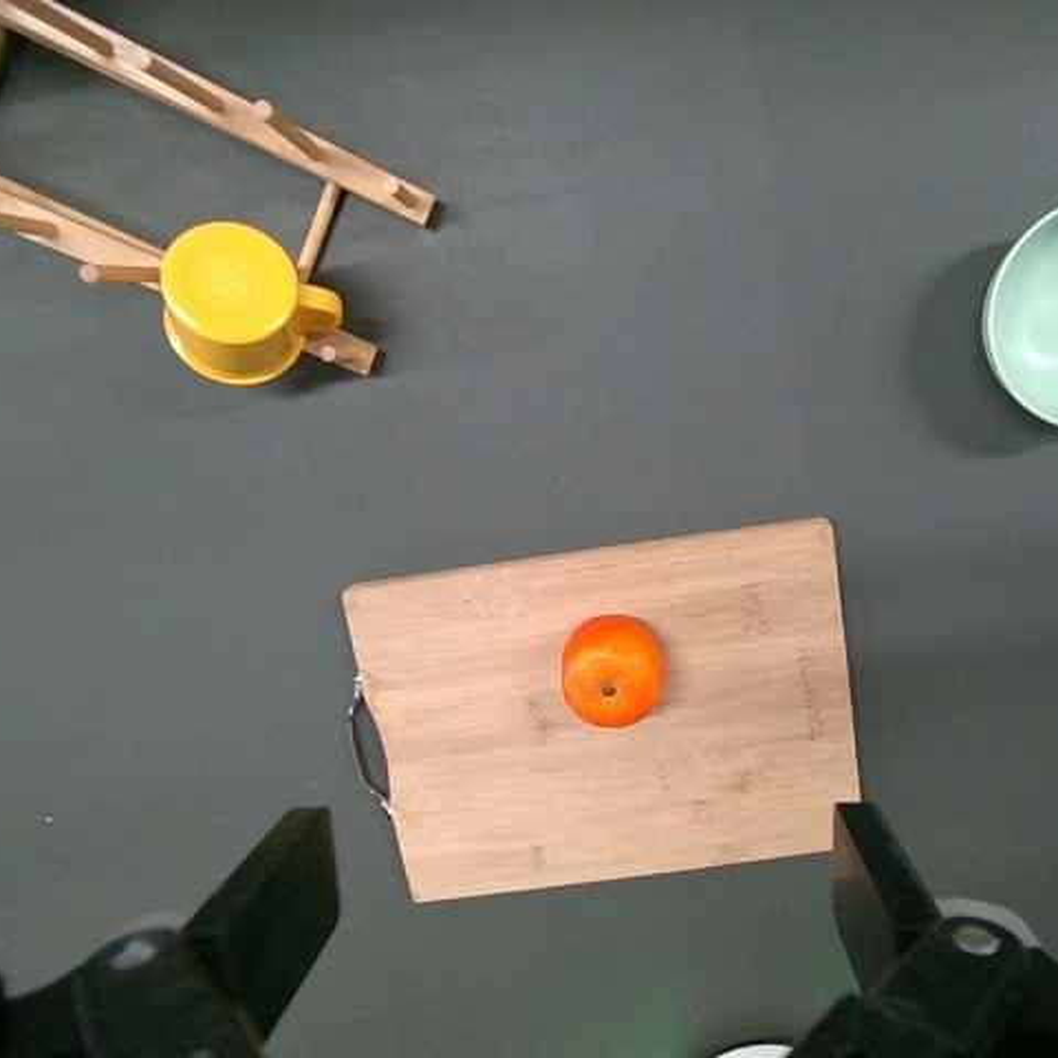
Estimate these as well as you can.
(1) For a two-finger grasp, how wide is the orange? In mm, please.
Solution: 66
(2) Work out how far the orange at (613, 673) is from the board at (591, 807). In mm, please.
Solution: 137
